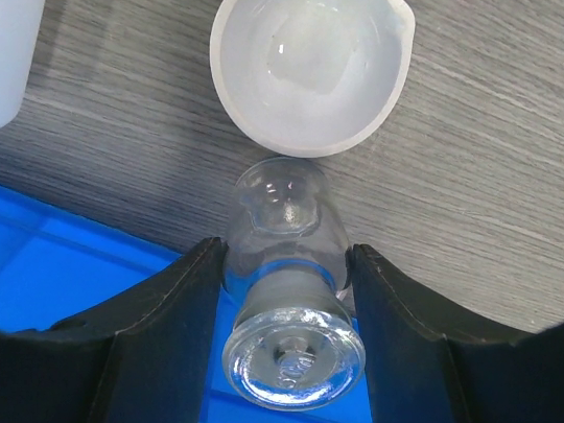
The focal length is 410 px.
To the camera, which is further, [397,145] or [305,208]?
[397,145]

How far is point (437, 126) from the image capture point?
0.168 metres

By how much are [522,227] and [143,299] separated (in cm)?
18.2

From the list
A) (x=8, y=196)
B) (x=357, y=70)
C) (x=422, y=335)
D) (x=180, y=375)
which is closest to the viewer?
(x=422, y=335)

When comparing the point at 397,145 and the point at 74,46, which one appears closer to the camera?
the point at 74,46

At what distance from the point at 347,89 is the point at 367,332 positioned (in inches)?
3.22

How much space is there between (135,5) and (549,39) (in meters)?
0.154

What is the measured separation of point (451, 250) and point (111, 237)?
0.528 ft

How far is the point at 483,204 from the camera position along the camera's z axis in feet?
0.618

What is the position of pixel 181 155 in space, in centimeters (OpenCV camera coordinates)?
(-4.2, -2.4, 17.1)

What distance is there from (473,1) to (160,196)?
0.146 m

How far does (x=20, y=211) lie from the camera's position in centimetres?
16.5

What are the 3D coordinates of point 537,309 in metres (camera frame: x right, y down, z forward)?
(0.144, 0.056, 0.226)

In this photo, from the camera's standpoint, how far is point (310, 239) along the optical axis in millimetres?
137

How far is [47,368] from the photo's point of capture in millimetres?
48

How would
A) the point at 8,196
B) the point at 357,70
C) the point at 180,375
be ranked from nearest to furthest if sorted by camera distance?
the point at 180,375, the point at 357,70, the point at 8,196

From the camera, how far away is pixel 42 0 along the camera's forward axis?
0.120 m

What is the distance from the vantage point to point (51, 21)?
14.3 cm

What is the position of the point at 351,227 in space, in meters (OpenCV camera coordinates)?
(0.033, 0.007, 0.193)

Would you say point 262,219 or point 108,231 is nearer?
point 262,219

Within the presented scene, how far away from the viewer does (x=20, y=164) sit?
0.171 metres

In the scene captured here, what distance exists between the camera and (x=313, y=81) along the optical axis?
0.142 metres

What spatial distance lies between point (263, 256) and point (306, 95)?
58 millimetres
